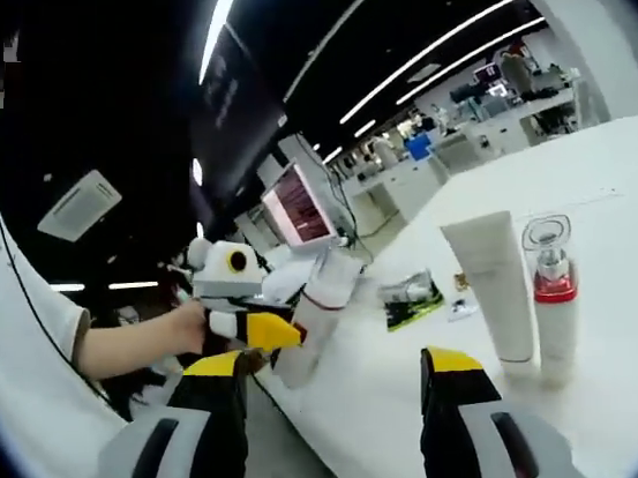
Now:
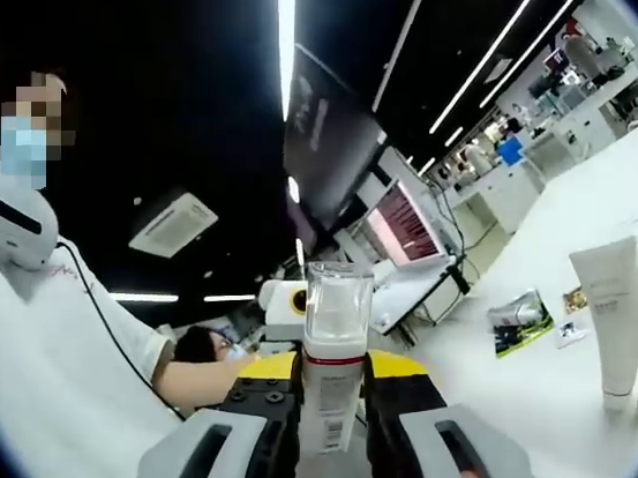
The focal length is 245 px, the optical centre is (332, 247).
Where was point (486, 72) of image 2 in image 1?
[411, 72]
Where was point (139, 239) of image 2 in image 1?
[46, 221]
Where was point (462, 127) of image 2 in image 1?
[374, 120]
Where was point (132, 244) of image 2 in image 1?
[40, 226]
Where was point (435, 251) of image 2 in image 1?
[326, 232]
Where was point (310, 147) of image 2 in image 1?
[216, 125]
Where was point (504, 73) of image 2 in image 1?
[429, 76]
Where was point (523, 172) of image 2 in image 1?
[428, 167]
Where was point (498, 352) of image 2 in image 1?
[390, 327]
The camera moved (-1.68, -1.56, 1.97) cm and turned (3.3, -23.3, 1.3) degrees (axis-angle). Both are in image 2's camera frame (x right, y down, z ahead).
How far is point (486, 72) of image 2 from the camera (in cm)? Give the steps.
Match in image 1: (411, 72)
Lens distortion: too large to triangulate
Depth by eye ≈ 333.4 cm
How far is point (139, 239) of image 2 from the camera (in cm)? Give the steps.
Match in image 1: (46, 221)
Lens distortion: too large to triangulate
Depth by eye ≈ 225.6 cm
